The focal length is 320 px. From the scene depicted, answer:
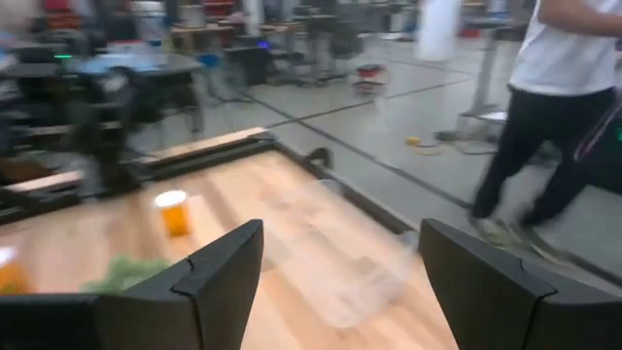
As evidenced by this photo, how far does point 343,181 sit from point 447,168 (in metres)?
2.201

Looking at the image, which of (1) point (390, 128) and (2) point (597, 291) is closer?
(2) point (597, 291)

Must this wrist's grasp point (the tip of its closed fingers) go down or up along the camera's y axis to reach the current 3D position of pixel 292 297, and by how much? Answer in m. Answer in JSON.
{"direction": "down", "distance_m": 0.139}

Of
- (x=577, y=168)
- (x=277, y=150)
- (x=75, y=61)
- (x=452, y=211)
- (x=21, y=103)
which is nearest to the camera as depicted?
(x=21, y=103)

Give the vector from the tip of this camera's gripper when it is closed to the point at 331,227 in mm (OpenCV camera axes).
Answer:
(24, 67, 423)

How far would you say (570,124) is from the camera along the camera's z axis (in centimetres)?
132.2

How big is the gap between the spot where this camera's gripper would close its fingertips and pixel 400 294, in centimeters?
34.9

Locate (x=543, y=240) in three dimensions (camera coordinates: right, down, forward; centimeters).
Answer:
(126.6, 34.6, 169.9)

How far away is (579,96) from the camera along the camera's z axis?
124.3 cm

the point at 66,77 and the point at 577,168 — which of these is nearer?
the point at 66,77

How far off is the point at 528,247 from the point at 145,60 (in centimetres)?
200.8

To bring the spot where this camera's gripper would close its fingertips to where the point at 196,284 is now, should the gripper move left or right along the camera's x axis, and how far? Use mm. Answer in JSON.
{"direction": "left", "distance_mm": 33}

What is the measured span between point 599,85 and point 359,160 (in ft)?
5.626

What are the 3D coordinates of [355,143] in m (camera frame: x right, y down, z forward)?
(0.425, -0.326, 3.054)

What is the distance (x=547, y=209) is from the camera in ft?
5.324

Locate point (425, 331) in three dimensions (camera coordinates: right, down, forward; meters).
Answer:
(0.133, 0.180, 0.366)

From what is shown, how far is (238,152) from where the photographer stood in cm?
78.5

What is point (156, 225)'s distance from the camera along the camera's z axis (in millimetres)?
553

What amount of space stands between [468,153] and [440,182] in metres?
0.653

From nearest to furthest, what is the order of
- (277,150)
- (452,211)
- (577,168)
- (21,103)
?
(21,103) < (277,150) < (577,168) < (452,211)

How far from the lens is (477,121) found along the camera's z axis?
3.316 m

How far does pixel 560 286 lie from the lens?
61 mm

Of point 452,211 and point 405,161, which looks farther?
point 405,161

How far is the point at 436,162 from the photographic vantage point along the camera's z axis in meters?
2.660

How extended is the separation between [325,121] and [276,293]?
3.304m

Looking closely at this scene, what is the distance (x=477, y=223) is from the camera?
1851 millimetres

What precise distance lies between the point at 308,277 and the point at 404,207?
178.6cm
